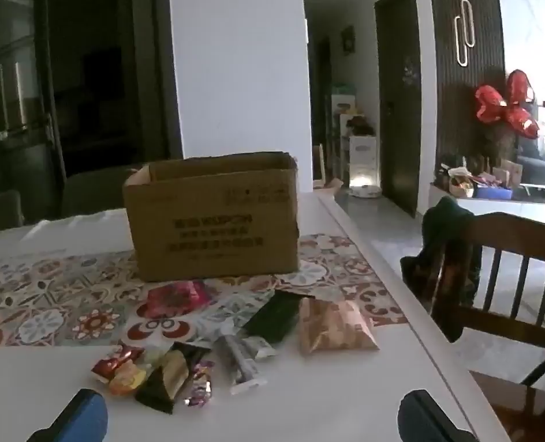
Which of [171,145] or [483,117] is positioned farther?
[483,117]

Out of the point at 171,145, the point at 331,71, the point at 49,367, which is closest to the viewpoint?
the point at 49,367

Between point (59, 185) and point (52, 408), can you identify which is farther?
point (59, 185)

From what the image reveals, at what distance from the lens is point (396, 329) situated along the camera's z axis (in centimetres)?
36.4

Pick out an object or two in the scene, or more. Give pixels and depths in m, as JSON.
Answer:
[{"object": "wooden chair", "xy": [522, 237], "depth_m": 0.508}, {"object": "tan bag", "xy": [334, 333], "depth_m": 0.327}]

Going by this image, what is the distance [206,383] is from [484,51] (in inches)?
116.19

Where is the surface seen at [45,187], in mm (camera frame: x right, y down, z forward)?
(-1237, -237, 1677)

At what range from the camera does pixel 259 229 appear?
47.0cm

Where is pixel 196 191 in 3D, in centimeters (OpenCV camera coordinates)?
(-9.6, -4.0, 44.5)

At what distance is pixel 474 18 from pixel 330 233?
2.611 meters

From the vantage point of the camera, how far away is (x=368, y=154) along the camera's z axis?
3.666 metres

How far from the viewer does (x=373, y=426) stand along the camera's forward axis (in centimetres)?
24.3

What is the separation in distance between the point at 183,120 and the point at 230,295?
4.194 ft

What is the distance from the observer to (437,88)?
229.7cm

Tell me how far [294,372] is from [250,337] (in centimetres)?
6.6

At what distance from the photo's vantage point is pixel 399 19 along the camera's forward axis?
8.932ft

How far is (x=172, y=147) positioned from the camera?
1.577 metres

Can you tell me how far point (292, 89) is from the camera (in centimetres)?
154.9
